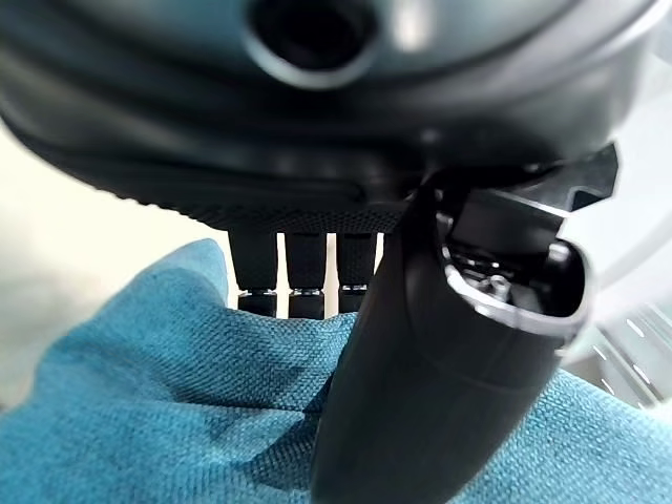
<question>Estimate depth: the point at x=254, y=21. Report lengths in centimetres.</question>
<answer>4.9 centimetres</answer>
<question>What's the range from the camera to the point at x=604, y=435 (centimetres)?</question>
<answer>9.5 centimetres</answer>
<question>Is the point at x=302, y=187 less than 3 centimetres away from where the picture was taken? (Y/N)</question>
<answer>N</answer>
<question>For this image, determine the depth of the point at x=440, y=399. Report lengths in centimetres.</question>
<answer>7.2 centimetres</answer>
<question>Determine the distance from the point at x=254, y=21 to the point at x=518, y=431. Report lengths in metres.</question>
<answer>0.113 metres</answer>
